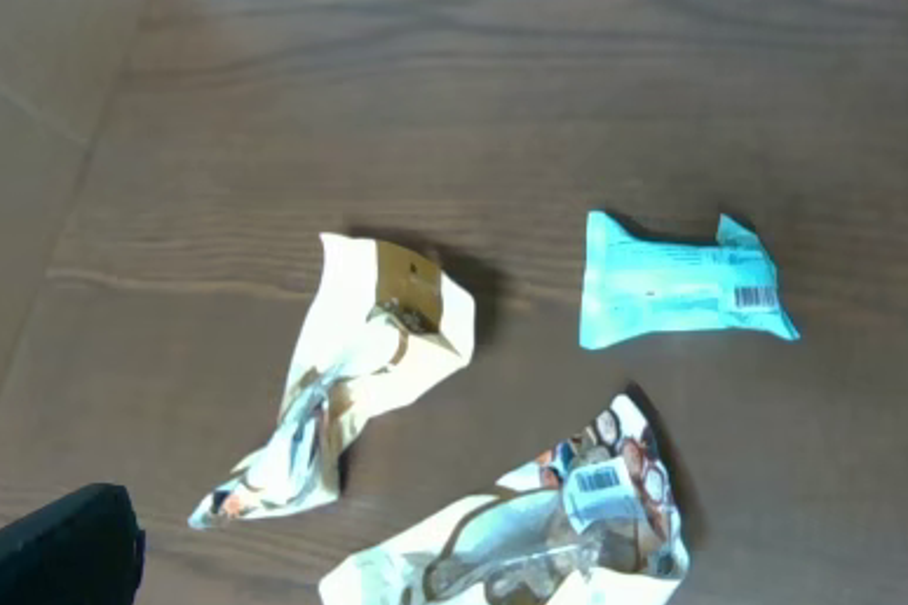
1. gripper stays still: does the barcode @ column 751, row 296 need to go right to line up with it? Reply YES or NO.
NO
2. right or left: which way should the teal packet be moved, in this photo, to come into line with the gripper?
left
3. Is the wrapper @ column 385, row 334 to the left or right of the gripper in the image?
left
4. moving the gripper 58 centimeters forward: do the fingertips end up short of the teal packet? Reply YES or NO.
NO
